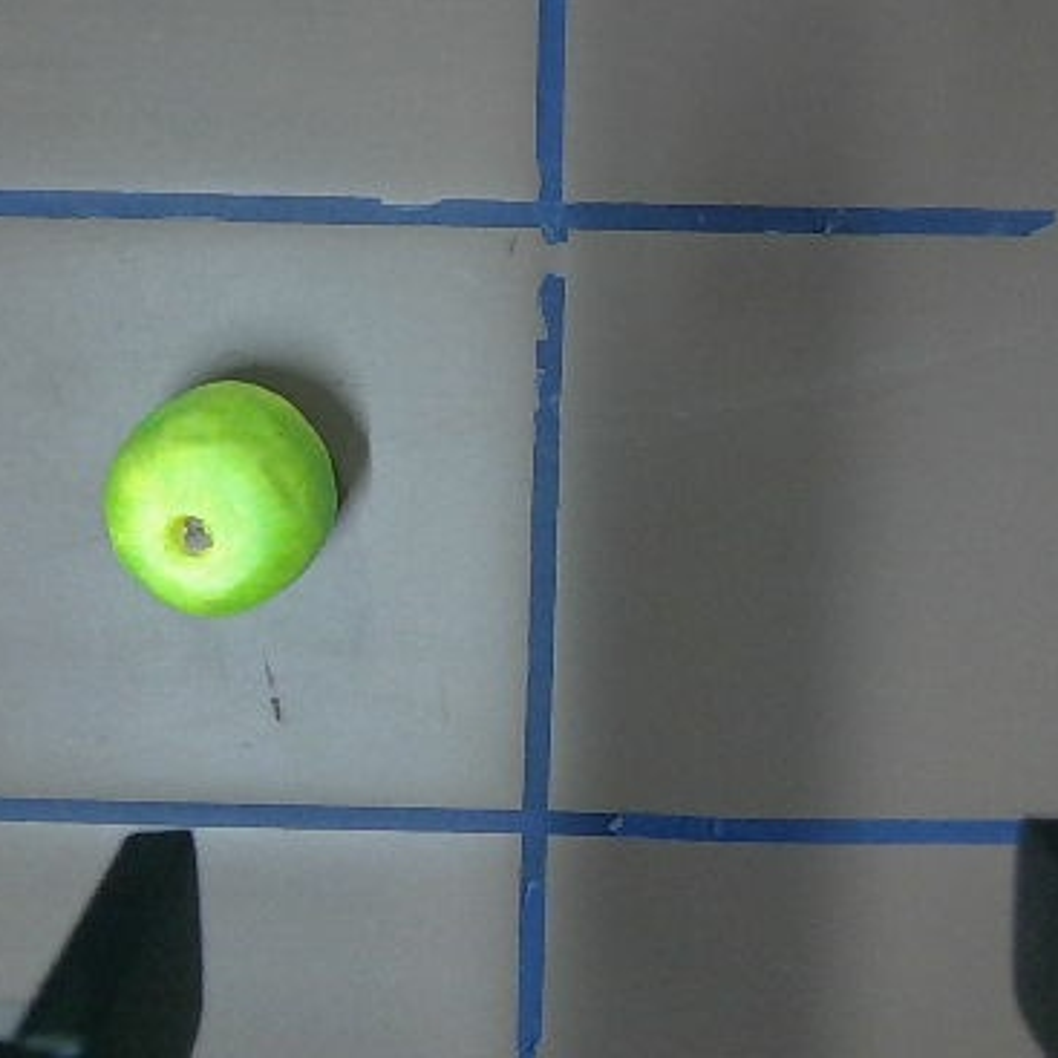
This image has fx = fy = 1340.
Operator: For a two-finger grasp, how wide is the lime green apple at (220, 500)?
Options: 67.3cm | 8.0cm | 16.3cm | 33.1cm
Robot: 8.0cm
